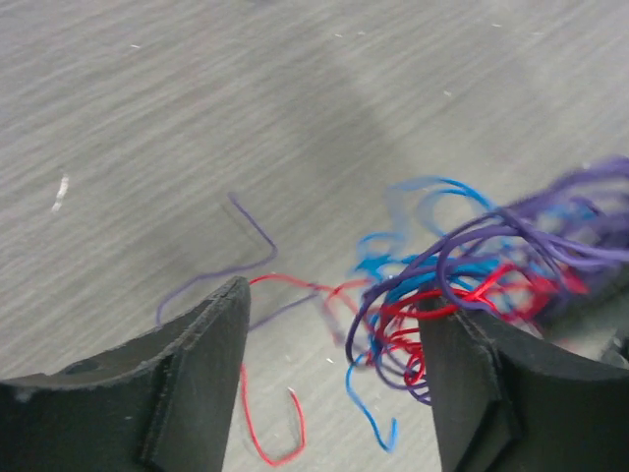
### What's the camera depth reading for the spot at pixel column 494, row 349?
8.2 cm

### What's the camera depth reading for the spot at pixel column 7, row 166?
27.8 cm

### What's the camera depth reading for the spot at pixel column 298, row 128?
33.1 cm

